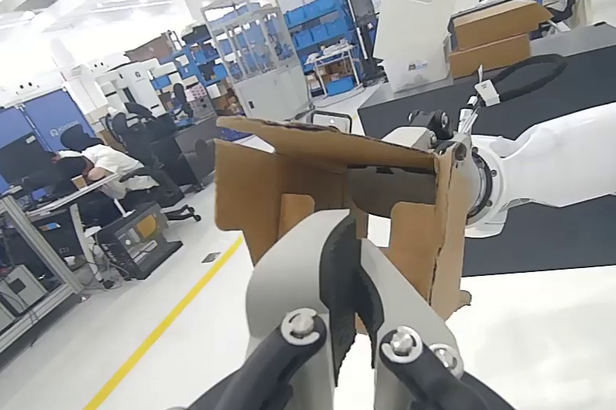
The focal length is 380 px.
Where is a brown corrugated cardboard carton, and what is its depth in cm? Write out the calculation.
Pixel: (494, 56)
Edge pixels: (450, 66), (530, 45)
Apparent size = sqrt((530 - 450)**2 + (66 - 45)**2) = 83 px
Physical size ~ 21.0 cm
Distance = focal length * physical size / apparent size = 380 * 21.0 / 83 = 96.1 cm
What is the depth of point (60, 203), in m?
2.527
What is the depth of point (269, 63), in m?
5.616
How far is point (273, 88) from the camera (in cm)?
578.7
